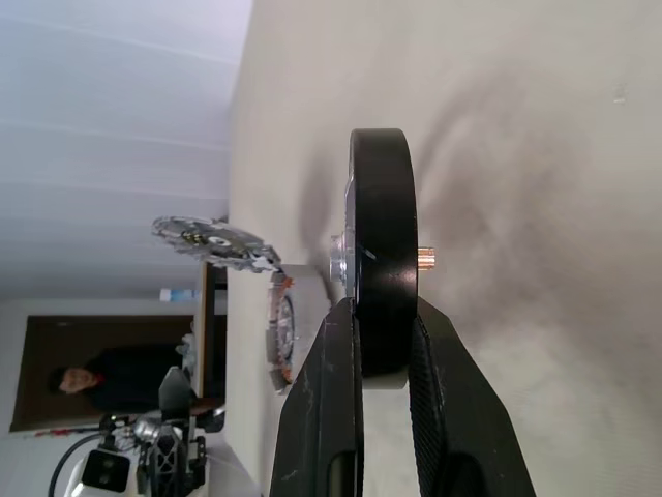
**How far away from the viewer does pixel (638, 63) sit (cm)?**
9.2

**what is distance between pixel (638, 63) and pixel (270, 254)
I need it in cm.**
22.6

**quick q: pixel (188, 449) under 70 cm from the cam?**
yes

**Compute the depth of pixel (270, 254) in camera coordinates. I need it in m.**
0.285

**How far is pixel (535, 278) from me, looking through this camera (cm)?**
11.5

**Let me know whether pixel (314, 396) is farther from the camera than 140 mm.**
no

